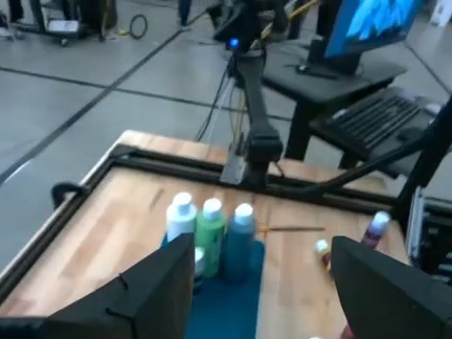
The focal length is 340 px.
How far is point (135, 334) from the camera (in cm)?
6.0
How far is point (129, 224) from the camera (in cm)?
76.2
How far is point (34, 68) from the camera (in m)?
3.599
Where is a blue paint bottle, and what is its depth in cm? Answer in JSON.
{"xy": [241, 236], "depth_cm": 59.7}
